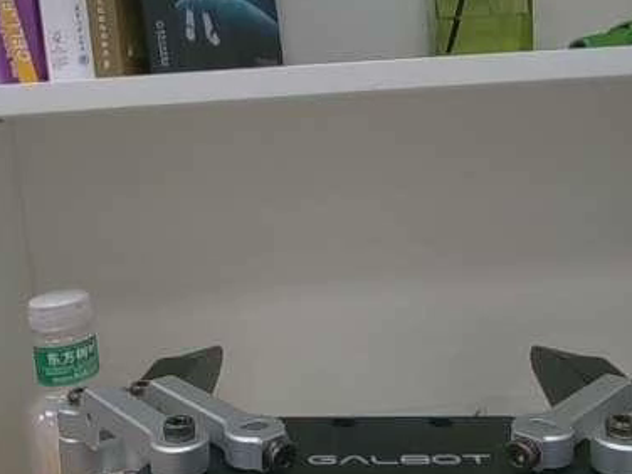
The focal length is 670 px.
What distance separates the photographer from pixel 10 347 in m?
0.60

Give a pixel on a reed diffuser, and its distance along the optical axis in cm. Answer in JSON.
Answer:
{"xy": [481, 4], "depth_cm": 58.6}

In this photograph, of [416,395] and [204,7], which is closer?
[204,7]

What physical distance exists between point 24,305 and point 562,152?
1.665 feet

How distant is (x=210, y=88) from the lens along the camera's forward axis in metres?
0.40

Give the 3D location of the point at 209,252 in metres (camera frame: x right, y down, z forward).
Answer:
(-0.105, 0.016, 0.663)

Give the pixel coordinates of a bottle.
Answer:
(49, 452)

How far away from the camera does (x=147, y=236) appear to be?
25.89 inches

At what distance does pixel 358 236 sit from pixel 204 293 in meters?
0.16

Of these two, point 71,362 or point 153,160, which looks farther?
point 153,160

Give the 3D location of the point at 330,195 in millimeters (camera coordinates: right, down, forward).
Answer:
(15, -41, 655)

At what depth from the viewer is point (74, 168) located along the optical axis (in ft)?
2.11

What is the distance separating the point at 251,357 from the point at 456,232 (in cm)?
24.3

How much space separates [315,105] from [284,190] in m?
0.20

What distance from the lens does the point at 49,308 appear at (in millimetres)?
418

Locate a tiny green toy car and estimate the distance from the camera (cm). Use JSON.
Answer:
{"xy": [626, 32], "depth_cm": 45.7}

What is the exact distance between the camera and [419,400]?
0.70 metres

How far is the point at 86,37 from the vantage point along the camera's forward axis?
436 mm

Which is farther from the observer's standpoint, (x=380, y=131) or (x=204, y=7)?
(x=380, y=131)

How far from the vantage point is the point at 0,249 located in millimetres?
594
